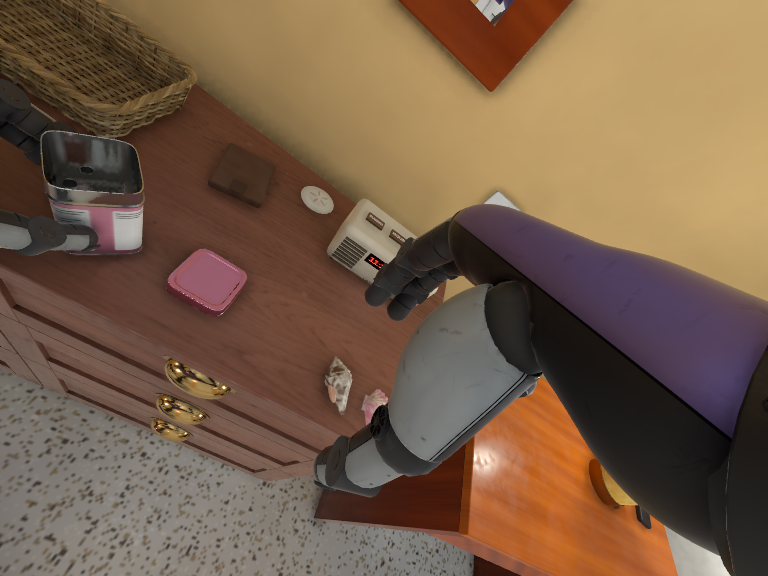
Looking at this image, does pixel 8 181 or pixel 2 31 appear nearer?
pixel 8 181

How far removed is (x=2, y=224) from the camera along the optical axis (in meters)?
0.261

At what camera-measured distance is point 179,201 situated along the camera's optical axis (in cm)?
47.0

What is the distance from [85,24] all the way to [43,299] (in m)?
0.439

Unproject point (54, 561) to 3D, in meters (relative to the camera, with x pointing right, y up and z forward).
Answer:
(-0.768, -0.638, 0.741)

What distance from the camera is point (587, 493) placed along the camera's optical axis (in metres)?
0.814

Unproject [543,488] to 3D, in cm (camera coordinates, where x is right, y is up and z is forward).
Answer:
(36.9, -46.4, 73.5)

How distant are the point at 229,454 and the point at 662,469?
100.6cm

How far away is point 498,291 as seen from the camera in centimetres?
12.8

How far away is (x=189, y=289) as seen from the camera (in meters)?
0.403

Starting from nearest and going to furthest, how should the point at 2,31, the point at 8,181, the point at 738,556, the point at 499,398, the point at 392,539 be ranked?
the point at 738,556 → the point at 499,398 → the point at 8,181 → the point at 2,31 → the point at 392,539

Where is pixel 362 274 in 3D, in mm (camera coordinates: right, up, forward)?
(-39, 25, 578)

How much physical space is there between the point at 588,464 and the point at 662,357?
1053 mm

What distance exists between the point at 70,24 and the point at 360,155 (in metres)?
0.494

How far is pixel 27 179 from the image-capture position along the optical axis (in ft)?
1.232

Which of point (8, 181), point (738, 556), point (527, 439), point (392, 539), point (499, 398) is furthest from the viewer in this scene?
point (392, 539)

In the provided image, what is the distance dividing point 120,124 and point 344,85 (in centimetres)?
34.8

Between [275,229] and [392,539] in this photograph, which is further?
[392,539]

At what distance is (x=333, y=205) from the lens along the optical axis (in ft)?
2.136

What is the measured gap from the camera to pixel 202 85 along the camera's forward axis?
2.078 ft

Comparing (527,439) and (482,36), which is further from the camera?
(527,439)

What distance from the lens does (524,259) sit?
12.7 cm

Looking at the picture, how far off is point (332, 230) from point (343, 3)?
35.2 centimetres
